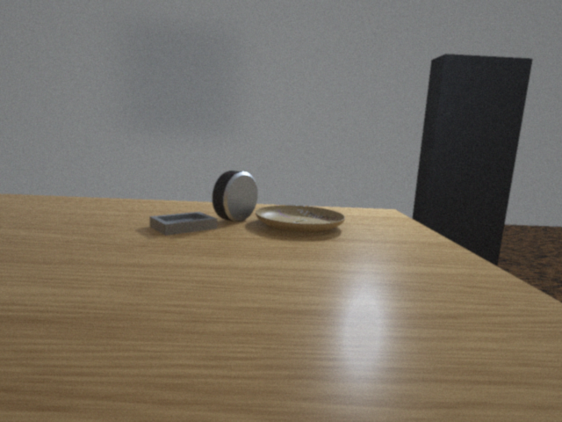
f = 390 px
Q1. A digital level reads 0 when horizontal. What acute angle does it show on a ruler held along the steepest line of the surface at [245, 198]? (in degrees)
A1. 90 degrees

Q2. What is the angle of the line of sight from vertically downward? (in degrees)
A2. 79 degrees

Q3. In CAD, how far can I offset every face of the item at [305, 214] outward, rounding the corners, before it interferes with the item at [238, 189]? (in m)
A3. 0.007 meters

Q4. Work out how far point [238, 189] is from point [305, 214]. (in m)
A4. 0.146 meters

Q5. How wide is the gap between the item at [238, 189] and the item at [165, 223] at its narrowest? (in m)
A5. 0.017 meters

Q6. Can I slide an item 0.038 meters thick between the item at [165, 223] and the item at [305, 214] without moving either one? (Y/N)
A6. Y

